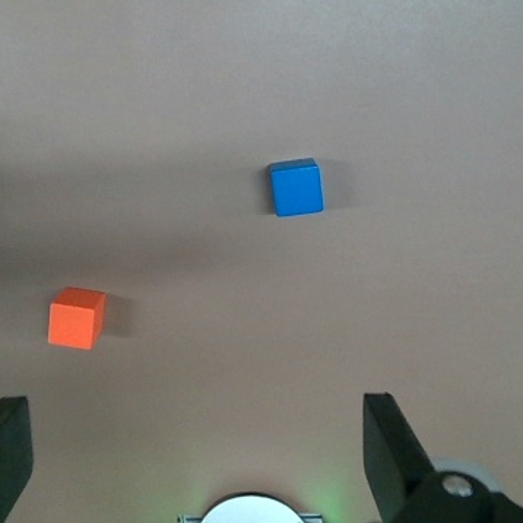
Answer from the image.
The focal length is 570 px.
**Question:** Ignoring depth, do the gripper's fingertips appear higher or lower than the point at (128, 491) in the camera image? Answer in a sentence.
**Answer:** In the camera image, the gripper's fingertips appear higher than the point at (128, 491).

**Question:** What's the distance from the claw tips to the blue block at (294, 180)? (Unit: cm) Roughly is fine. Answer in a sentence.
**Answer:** The blue block at (294, 180) is located 43cm from the end effector's fingertips.

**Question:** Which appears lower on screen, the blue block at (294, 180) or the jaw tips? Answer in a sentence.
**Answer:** In the image, the jaw tips appear lower than the blue block at (294, 180).

